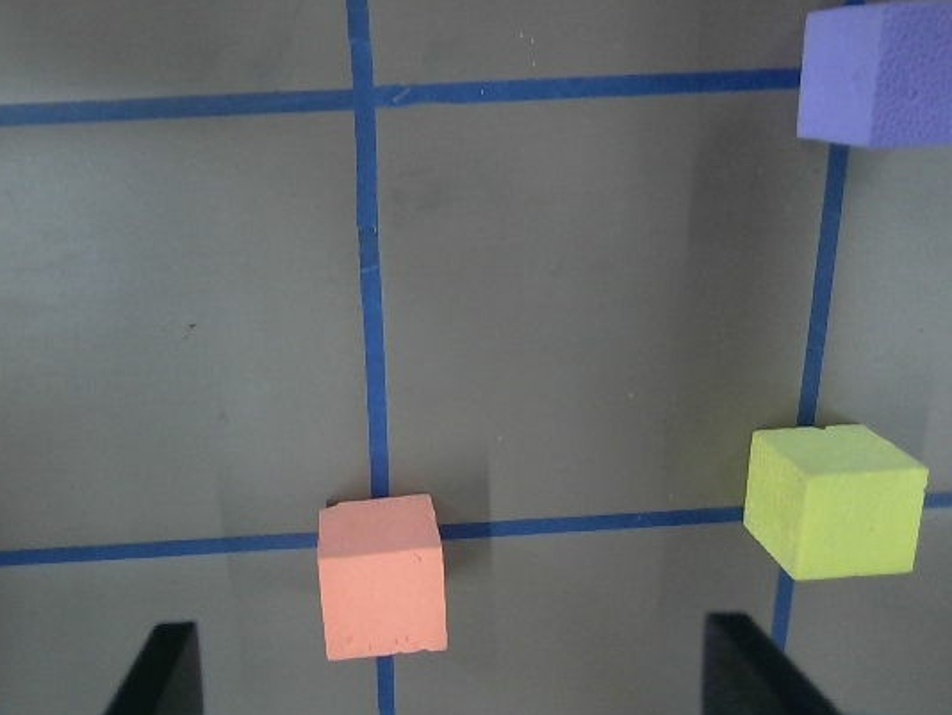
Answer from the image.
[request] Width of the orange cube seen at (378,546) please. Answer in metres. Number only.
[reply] 0.06
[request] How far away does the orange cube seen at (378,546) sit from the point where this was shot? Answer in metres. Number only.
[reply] 0.41
